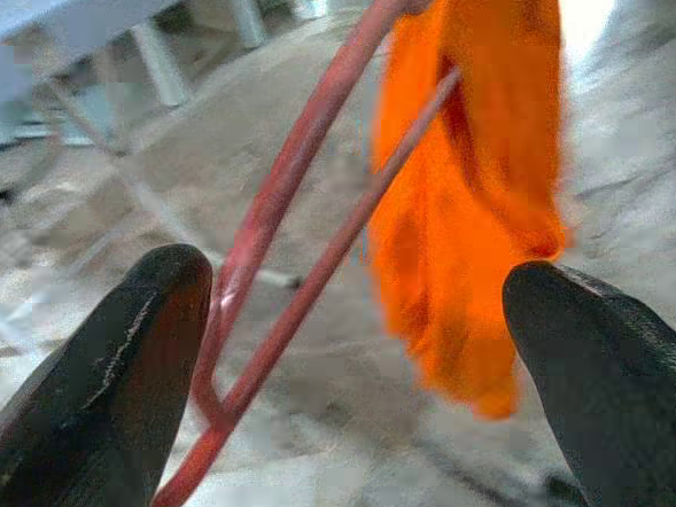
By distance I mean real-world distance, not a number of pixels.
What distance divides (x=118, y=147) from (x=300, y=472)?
683 mm

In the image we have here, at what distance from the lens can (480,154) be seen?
0.24 m

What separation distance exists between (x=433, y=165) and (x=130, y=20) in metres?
0.33

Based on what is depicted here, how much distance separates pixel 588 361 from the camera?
0.242ft

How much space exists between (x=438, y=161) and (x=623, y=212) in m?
1.06

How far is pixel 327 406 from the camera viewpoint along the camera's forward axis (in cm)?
88.9

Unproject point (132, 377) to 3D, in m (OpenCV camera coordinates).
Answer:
(-0.028, 0.017, 0.064)

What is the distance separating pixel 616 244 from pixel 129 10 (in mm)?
1041

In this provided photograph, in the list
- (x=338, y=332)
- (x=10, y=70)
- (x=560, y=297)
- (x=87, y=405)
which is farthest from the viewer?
(x=338, y=332)

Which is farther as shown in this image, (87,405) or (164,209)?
(164,209)

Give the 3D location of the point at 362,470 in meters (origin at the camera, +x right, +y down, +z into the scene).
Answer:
(0.042, 0.378, 0.814)

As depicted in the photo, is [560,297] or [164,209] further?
[164,209]

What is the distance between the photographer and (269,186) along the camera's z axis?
0.14 meters

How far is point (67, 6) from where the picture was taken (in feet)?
1.19

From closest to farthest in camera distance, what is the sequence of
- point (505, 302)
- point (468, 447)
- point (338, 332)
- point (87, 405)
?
1. point (87, 405)
2. point (505, 302)
3. point (468, 447)
4. point (338, 332)

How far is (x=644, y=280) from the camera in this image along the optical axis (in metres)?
0.97

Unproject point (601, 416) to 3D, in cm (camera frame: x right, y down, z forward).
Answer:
(3.9, 2.4, 7.0)

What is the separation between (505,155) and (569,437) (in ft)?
0.62

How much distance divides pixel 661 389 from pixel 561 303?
0.94 inches

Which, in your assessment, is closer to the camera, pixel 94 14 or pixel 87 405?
pixel 87 405

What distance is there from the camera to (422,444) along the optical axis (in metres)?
0.83

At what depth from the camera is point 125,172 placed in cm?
89.4

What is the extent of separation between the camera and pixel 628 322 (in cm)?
7.0
